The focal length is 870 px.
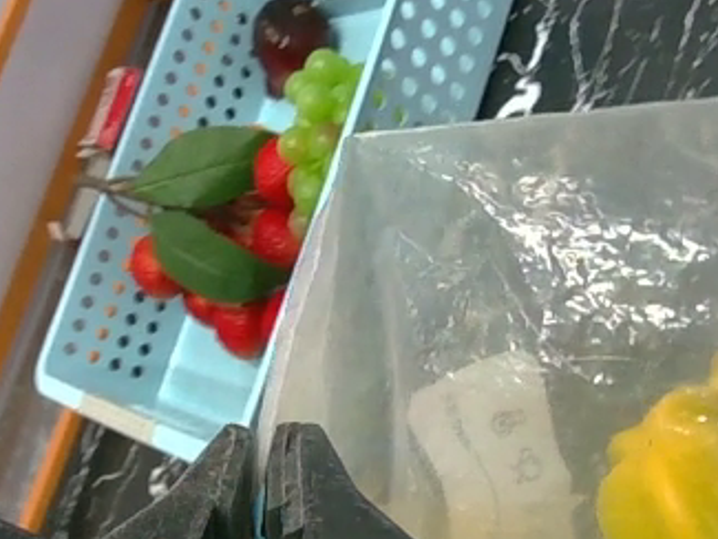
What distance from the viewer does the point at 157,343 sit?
21.44 inches

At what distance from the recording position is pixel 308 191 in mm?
397

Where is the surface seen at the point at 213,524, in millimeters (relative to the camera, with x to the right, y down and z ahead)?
(-16, 28, 93)

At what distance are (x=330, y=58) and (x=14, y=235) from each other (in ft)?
1.312

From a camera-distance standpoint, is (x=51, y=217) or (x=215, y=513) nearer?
(x=215, y=513)

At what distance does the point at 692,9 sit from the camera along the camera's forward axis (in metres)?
0.384

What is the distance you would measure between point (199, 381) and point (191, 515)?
440mm

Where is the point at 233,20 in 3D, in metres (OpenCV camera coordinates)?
(-0.081, -0.158, 0.567)

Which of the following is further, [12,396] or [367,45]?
[12,396]

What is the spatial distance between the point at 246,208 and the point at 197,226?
56 mm

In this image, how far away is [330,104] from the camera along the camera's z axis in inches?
16.18

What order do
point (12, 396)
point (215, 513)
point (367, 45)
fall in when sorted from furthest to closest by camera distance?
point (12, 396) → point (367, 45) → point (215, 513)

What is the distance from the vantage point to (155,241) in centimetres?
45.2

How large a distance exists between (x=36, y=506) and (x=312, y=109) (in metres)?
0.347

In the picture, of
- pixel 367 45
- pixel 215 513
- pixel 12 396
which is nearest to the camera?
pixel 215 513

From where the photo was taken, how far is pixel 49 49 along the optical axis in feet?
2.363

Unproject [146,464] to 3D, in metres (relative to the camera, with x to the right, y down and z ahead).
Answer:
(-0.134, 0.123, 0.535)

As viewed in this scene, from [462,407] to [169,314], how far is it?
37.9 cm

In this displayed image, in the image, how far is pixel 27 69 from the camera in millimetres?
709

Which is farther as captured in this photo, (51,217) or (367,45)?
(51,217)

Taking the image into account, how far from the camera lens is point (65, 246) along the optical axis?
2.365 ft

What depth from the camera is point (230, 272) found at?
0.434m

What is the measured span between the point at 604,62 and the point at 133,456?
0.364m
